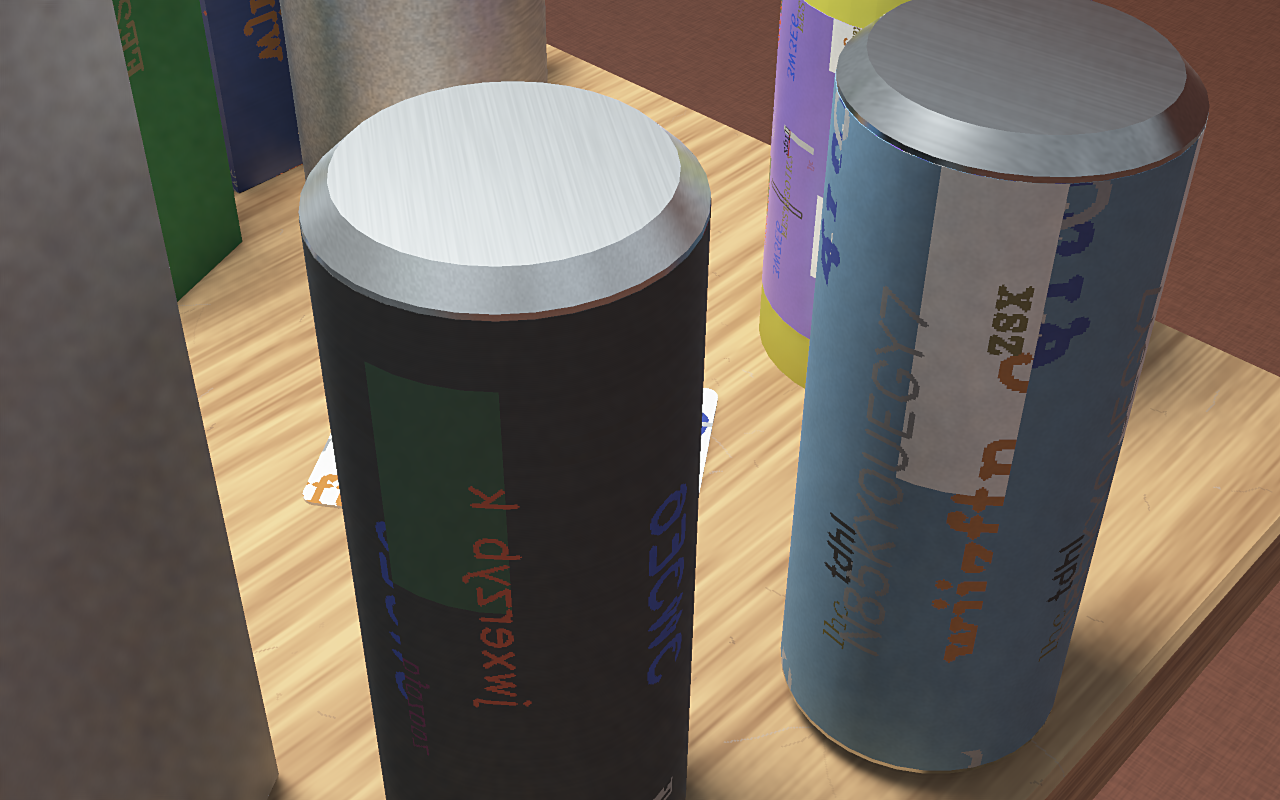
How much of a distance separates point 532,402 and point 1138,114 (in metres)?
0.092

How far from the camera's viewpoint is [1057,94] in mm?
221

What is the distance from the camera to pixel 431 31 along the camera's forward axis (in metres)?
0.387

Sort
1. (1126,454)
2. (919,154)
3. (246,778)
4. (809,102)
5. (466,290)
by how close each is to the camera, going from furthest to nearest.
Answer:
(1126,454)
(809,102)
(246,778)
(919,154)
(466,290)

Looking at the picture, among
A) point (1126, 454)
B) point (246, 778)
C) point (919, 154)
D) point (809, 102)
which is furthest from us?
point (1126, 454)

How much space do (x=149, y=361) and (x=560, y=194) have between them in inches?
2.56

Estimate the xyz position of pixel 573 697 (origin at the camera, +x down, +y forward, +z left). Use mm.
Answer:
(43, 232, 10)

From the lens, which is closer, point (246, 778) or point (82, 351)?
point (82, 351)

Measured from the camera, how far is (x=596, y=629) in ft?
0.739

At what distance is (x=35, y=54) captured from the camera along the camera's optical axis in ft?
0.600

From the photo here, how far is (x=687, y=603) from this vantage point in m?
0.243

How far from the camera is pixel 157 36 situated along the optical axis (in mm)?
373

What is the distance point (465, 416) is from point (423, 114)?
1.76 inches

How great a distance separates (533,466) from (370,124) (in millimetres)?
51

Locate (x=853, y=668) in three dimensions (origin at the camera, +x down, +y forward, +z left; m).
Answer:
(0.047, 0.282, -0.038)

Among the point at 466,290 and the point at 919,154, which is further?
the point at 919,154

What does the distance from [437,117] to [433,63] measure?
0.606 feet

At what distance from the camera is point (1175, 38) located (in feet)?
6.375

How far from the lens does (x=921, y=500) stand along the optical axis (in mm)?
251

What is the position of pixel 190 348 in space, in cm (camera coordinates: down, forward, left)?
(-1.3, 39.4, 11.0)

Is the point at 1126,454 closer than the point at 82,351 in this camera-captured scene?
No

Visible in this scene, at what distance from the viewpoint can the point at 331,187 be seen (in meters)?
0.201

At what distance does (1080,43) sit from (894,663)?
10.8 centimetres
